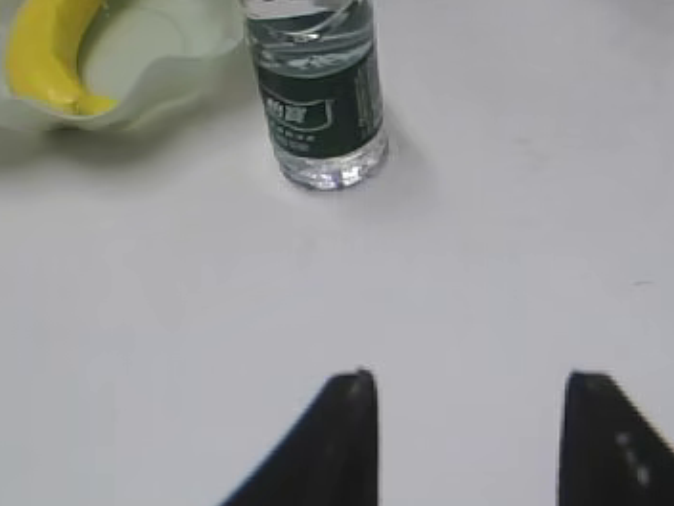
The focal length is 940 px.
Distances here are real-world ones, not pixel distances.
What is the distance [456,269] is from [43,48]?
0.846 feet

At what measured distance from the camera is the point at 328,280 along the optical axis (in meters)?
0.45

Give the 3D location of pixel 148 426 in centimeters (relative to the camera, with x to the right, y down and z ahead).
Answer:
(-7.7, 7.2, 41.3)

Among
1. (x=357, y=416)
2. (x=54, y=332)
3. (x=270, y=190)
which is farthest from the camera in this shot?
(x=270, y=190)

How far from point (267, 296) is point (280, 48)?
114 mm

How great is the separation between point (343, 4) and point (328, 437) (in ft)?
1.08

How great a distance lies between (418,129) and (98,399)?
20.9 cm

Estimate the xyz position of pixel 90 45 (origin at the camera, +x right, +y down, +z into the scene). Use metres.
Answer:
(-0.144, -0.123, 0.572)

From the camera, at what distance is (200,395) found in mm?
419

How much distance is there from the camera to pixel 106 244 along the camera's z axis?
1.567 feet

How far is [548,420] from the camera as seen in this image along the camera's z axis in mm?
390

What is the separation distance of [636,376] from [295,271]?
6.47 inches

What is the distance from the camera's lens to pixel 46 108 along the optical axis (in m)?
0.47

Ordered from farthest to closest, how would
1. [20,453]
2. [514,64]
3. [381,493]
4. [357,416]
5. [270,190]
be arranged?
[514,64]
[270,190]
[20,453]
[381,493]
[357,416]

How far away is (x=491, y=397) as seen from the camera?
0.40 m

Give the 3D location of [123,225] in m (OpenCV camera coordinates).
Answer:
(-0.105, -0.014, 0.484)

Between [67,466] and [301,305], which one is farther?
[301,305]

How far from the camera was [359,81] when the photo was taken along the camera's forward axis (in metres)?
0.43

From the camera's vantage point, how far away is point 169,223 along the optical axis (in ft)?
1.58

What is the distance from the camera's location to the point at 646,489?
0.09 metres

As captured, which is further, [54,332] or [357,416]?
[54,332]

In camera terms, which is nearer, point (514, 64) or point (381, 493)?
point (381, 493)
